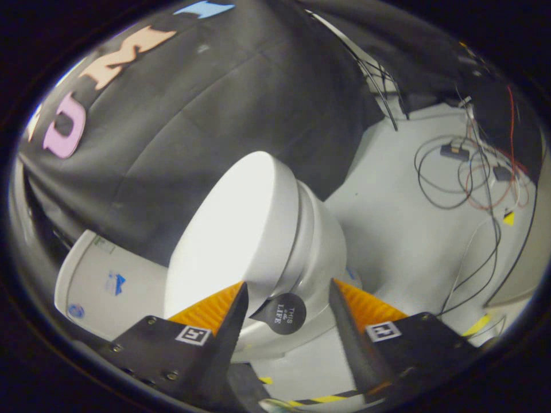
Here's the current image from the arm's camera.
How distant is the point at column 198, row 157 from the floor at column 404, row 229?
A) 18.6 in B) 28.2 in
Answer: B
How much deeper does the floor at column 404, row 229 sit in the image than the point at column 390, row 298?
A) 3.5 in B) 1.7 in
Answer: A
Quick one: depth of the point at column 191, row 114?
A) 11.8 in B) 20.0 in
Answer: B
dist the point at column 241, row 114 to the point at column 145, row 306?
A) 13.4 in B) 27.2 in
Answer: B
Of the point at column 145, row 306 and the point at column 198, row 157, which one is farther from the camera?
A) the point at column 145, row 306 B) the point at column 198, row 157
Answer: B
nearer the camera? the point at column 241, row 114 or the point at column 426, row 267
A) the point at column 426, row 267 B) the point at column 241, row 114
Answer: A
